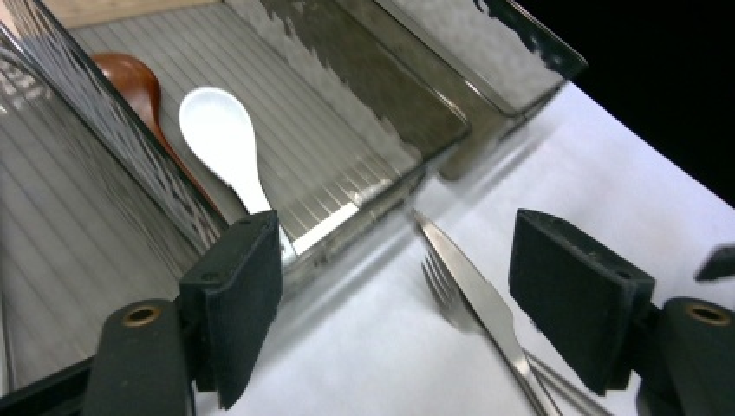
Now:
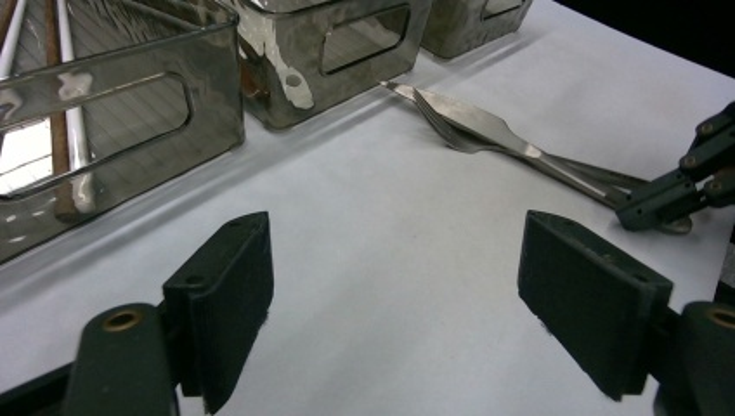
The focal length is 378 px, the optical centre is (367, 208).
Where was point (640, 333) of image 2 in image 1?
on the gripper
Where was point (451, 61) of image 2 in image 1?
[458, 180]
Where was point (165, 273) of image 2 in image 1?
out of view
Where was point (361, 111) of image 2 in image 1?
[356, 272]
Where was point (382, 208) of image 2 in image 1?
out of view
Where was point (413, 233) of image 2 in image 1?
out of view
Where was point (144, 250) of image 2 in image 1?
out of view
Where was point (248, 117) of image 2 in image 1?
hidden
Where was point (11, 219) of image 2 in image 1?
out of view
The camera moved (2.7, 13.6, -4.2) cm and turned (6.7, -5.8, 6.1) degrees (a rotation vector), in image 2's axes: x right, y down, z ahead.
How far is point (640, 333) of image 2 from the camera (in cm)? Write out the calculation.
Same point in image 1: it moves with the camera, so can't triangulate
Depth ~ 6.7 cm
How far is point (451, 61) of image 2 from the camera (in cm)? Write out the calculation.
Same point in image 1: (458, 180)
Lens distortion: small
Without the rotation = (458, 180) rotated by (-6.7, 5.8, -6.1) degrees = (498, 212)
Disparity in y = 212 - 61 = 151 px
Pixels from centre = 212 - 208 = 4 px
Depth = (focal length * move down - pixels from centre * move ahead) / disparity = (378 * 13.6 - 4 * (-4.2)) / 151 = (5140.8 - (-16.8)) / 151 = 5157.6 / 151 = 34.2 cm
